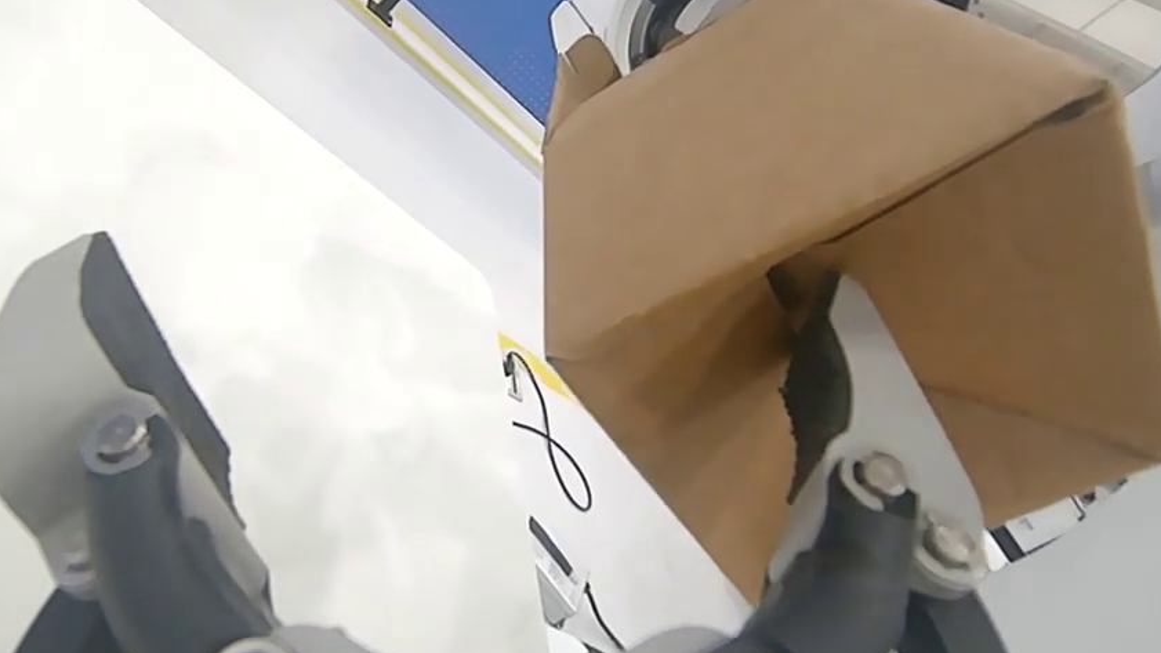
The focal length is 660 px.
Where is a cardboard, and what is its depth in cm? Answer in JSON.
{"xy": [856, 126], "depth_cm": 9.6}
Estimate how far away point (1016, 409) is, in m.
0.110
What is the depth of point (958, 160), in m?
0.081
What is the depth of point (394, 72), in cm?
273.2
